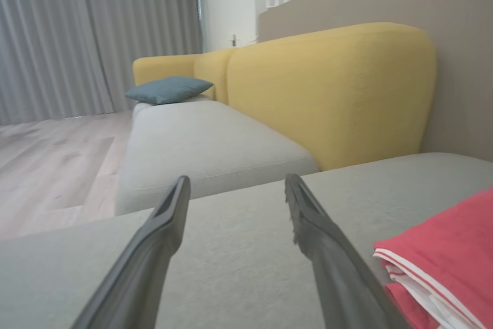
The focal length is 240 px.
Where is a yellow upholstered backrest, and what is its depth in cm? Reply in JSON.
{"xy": [333, 84], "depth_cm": 64.7}
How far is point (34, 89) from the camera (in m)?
3.00
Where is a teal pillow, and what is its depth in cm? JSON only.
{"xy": [168, 90], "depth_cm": 158.8}
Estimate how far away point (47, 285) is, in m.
0.27
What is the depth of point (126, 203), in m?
0.57
